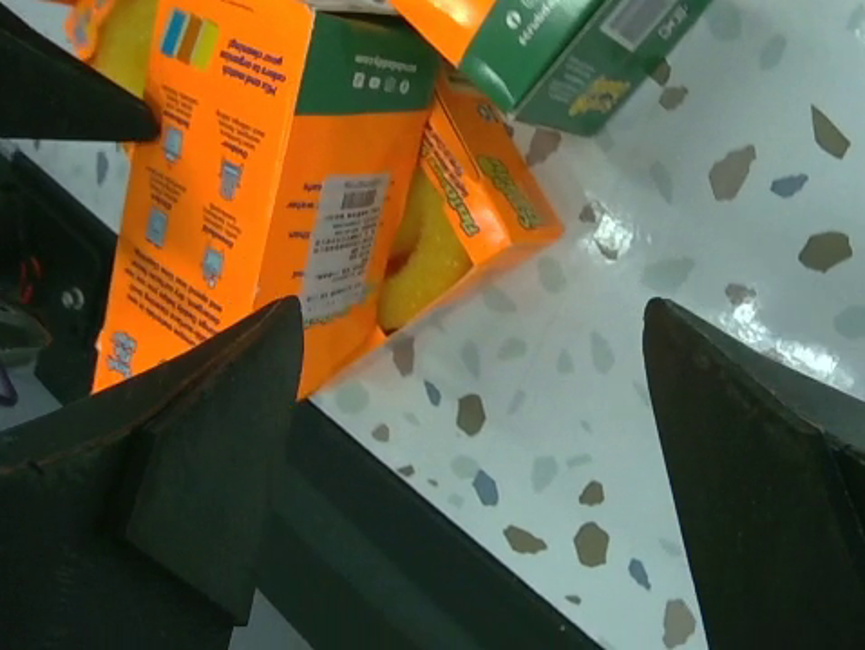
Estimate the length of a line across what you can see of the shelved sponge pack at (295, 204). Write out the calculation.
Physical size ≈ 9.1 cm
Edges: (130, 175), (399, 223)
Size in the image = √((399 − 130)² + (223 − 175)²) = 273 px
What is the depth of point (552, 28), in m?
0.195
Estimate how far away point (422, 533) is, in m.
0.320
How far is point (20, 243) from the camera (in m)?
0.448
